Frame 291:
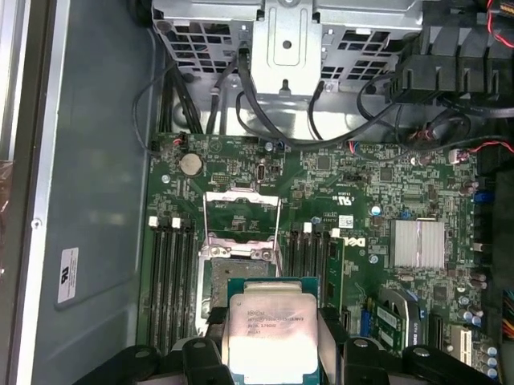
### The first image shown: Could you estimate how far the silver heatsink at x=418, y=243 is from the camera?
27.9cm

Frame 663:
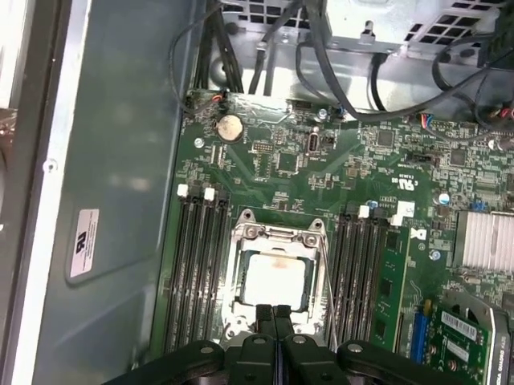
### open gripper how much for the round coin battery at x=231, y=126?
1.9cm

